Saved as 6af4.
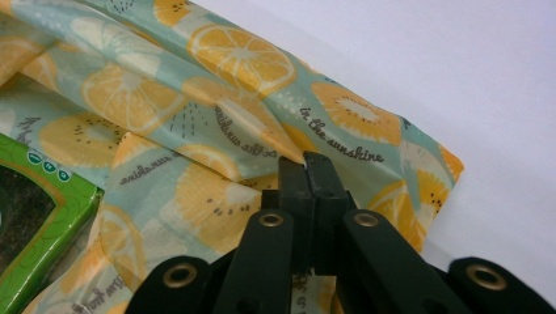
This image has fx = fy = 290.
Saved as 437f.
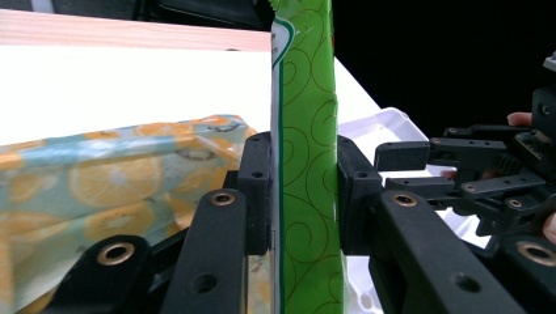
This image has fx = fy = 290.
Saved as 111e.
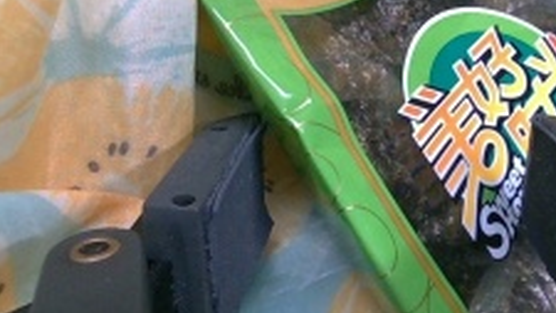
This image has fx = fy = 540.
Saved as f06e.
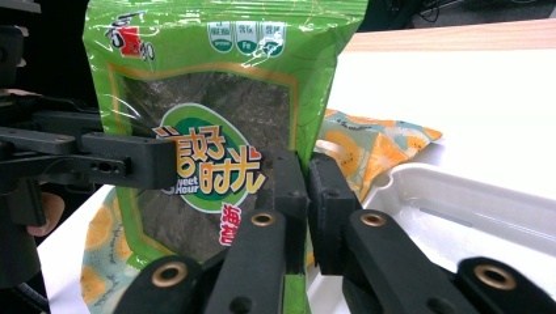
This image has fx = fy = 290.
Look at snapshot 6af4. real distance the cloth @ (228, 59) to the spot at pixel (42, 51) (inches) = 3.8
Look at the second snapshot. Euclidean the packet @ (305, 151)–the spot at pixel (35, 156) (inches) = 6.3
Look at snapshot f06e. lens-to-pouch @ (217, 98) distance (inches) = 4.6
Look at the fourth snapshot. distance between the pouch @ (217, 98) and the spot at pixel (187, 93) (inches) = 0.5
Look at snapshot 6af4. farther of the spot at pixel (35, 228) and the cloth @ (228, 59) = spot at pixel (35, 228)
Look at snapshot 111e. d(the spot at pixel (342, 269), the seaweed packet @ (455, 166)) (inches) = 1.2
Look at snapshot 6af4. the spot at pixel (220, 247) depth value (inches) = 3.6
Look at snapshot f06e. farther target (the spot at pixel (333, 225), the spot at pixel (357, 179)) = spot at pixel (357, 179)
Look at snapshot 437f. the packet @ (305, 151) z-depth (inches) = 3.5
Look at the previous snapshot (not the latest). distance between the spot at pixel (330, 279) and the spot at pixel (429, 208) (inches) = 1.0
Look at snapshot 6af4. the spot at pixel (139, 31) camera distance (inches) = 4.7
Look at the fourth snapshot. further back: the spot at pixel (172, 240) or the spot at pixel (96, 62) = spot at pixel (172, 240)
